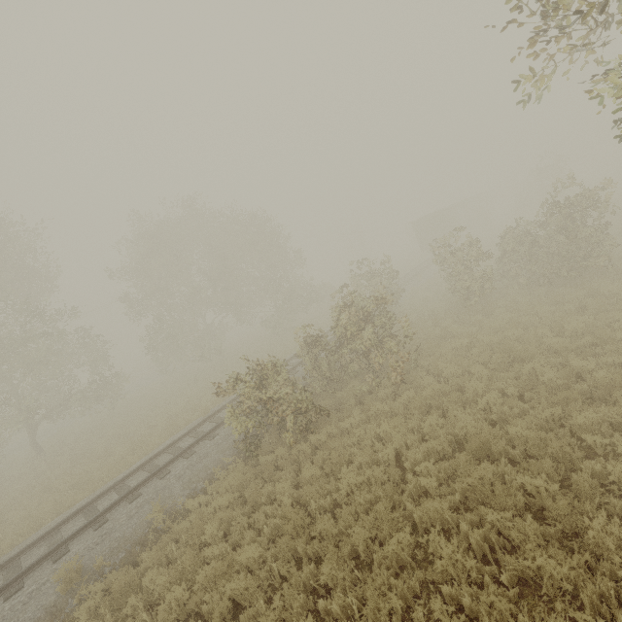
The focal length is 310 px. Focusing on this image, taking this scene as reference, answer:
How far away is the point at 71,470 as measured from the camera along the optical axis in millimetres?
15836

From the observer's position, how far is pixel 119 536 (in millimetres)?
8883

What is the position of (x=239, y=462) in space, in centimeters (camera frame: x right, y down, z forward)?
(-234, 495, 1020)

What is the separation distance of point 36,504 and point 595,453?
20542 millimetres

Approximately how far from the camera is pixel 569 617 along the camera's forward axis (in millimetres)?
4168

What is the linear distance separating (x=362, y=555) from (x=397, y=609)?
3.43 feet

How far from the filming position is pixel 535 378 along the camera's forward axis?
29.1ft

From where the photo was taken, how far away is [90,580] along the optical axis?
7.85m

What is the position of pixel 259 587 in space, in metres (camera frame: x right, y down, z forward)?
(-0.98, 5.33, 6.00)

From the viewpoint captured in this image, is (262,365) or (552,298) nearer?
(262,365)

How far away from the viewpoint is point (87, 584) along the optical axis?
779 centimetres

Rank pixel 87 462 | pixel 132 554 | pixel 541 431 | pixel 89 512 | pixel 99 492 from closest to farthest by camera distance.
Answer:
pixel 541 431
pixel 132 554
pixel 89 512
pixel 99 492
pixel 87 462

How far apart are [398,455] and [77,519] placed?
1091cm

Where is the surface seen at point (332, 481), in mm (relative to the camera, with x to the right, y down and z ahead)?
(549, 4283, 7809)

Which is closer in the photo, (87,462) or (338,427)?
(338,427)

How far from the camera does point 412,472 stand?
25.0ft

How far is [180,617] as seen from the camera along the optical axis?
20.7 feet

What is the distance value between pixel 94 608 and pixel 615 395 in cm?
1274

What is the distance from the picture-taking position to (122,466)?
1403 centimetres

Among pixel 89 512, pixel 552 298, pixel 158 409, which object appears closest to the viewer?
pixel 89 512

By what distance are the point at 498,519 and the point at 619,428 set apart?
341 centimetres

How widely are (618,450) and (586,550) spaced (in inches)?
78.0

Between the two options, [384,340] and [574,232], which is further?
[574,232]
